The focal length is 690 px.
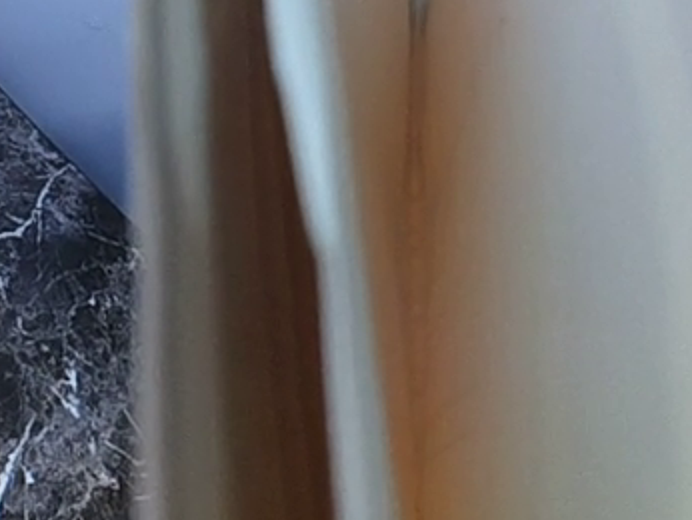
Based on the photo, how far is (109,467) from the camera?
1.446 feet

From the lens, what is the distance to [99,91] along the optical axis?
716 mm

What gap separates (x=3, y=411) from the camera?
399 mm

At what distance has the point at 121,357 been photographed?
1.762 ft

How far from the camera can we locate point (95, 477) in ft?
1.392

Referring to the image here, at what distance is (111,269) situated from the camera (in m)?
0.609

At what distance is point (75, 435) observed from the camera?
0.437 metres

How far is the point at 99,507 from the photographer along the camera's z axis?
16.07 inches
